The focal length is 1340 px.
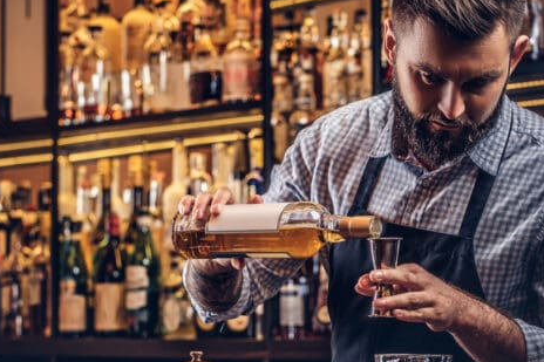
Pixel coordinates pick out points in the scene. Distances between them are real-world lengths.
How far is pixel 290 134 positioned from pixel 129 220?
0.68m

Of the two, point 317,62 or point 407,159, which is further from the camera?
point 317,62

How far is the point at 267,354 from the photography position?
10.9ft

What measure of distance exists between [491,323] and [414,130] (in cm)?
44

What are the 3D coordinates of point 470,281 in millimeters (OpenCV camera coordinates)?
(310, 157, 2083)

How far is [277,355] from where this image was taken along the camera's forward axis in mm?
3301

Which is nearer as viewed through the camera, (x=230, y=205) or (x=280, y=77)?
(x=230, y=205)

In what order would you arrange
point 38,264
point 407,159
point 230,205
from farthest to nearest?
point 38,264
point 407,159
point 230,205

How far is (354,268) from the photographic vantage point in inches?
85.3

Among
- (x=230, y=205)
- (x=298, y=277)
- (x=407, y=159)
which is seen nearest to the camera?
(x=230, y=205)

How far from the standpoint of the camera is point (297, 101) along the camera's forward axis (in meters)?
3.51

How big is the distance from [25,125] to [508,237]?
2.34m

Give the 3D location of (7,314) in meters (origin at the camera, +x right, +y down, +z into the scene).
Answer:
(-0.83, 0.42, 4.21)

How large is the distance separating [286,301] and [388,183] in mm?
1189

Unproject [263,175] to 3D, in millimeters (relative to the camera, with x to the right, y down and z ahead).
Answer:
(-22, -15, 3443)

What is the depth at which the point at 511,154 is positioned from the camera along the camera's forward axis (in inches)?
84.5

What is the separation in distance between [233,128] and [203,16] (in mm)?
375

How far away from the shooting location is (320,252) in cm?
231

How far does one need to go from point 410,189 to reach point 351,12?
1.52 m

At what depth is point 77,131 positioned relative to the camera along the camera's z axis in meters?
3.95

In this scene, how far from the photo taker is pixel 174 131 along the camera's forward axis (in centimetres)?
380

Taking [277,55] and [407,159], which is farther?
[277,55]

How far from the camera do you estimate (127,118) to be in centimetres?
380
